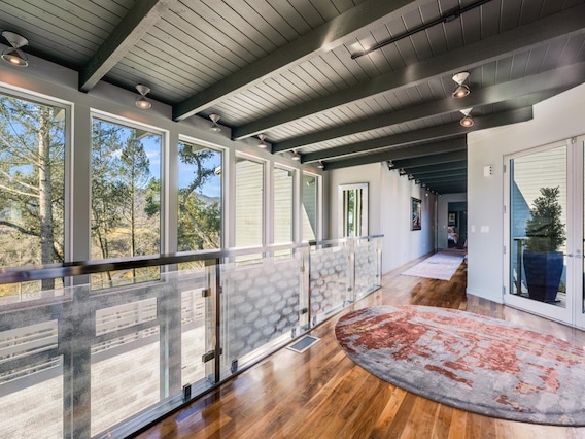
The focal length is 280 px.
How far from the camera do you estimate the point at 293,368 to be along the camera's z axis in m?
2.52

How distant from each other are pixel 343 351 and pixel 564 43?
11.5ft

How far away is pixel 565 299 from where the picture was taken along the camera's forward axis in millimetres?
3738

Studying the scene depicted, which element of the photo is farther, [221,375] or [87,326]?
[221,375]

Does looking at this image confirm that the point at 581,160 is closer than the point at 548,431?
No

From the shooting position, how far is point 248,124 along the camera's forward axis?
4.54 meters

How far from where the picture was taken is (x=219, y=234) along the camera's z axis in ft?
15.5

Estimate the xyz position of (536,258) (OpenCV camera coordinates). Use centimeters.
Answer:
(358, 57, 420)

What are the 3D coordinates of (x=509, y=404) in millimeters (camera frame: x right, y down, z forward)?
(1549, 1324, 2038)

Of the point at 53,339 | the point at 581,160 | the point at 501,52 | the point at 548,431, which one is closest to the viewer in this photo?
the point at 53,339

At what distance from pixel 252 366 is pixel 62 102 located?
3.33 metres

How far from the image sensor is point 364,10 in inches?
77.9

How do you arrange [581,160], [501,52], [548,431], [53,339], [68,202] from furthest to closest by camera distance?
[581,160] → [68,202] → [501,52] → [548,431] → [53,339]

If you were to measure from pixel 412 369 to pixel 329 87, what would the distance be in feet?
10.1

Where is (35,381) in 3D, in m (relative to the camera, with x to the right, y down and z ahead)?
(-1.32, 0.83, 1.39)

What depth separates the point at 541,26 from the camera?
7.16 feet

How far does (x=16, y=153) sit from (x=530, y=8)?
15.0 feet

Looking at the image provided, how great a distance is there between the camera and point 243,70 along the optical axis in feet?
9.34

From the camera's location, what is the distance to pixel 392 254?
7.54m

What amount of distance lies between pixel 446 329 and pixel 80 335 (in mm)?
3628

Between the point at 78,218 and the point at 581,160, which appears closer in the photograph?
the point at 78,218

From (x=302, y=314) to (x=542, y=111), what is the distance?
14.2 ft

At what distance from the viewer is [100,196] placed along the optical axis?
3.20 m
